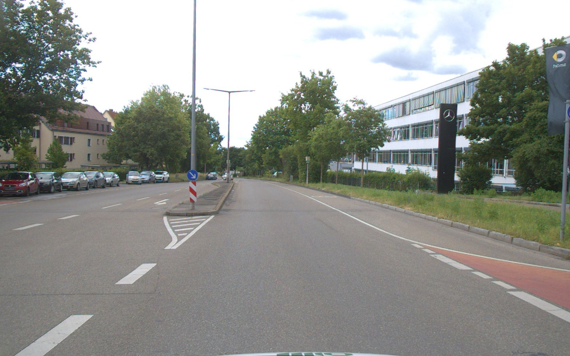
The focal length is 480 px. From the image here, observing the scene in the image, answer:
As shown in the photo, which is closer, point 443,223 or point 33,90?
point 443,223

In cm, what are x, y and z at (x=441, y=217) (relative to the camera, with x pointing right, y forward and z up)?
(485, 1529, -128)

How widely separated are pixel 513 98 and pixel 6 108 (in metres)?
32.7

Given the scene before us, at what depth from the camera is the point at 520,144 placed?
28.4m

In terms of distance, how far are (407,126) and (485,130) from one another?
145 feet

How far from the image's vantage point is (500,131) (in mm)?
30277

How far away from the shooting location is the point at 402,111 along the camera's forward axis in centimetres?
7725

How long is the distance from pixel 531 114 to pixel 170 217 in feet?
71.8

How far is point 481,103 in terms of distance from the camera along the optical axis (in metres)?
32.8

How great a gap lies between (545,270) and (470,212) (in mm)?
6901

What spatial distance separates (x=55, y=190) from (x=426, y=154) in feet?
159

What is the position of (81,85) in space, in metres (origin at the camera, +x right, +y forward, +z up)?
(-13.63, 31.38, 5.59)

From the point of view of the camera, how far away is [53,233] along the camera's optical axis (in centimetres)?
1214

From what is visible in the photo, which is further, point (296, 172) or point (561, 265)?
point (296, 172)

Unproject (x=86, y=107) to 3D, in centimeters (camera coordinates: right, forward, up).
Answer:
(-1529, 3608, 485)

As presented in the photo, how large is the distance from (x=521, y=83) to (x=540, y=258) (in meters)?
25.9

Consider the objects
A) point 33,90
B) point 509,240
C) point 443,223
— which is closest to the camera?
point 509,240

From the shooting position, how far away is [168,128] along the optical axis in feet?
243

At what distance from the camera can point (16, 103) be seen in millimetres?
31032

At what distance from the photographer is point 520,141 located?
28153 millimetres

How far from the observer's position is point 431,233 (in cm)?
1247

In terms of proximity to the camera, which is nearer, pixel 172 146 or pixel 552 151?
pixel 552 151

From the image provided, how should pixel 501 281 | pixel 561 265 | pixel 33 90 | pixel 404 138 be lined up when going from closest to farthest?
pixel 501 281, pixel 561 265, pixel 33 90, pixel 404 138
